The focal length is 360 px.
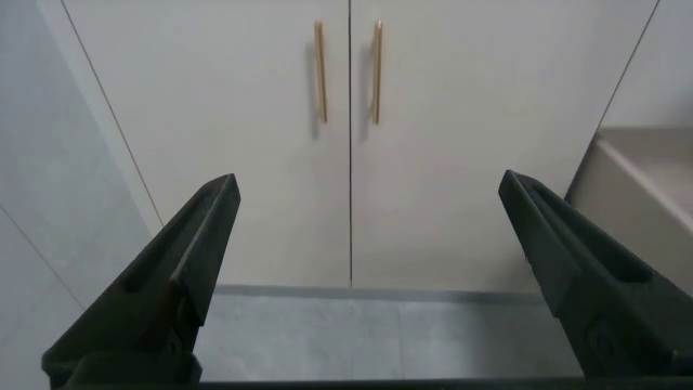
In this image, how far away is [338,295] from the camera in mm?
1018

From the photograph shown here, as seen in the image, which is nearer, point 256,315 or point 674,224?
point 674,224

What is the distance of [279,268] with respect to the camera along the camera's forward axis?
0.863 meters

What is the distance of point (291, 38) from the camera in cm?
51.6

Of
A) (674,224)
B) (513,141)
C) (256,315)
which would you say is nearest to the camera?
(674,224)

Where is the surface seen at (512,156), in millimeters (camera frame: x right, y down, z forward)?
(301, -77, 628)

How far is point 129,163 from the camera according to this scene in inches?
26.74

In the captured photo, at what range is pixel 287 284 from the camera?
0.902 m

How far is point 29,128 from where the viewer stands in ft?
1.658

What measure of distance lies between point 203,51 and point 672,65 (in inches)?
27.72

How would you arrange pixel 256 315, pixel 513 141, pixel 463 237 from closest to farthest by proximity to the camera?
1. pixel 513 141
2. pixel 463 237
3. pixel 256 315

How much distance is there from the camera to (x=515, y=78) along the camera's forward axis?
0.537 metres

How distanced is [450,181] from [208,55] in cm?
47.0

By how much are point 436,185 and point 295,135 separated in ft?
0.929

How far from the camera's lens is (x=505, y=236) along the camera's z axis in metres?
0.755

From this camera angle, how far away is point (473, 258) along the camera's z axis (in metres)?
0.808

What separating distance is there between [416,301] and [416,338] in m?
0.112

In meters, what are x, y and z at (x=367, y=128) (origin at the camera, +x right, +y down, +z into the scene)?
(0.039, -0.122, 0.605)

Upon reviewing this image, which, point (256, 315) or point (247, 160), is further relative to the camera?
point (256, 315)

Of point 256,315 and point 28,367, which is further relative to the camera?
point 256,315

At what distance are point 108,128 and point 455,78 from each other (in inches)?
23.86

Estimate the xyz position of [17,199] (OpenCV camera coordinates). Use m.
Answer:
(-0.460, 0.000, 0.492)

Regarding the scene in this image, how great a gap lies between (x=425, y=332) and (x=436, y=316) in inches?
2.38
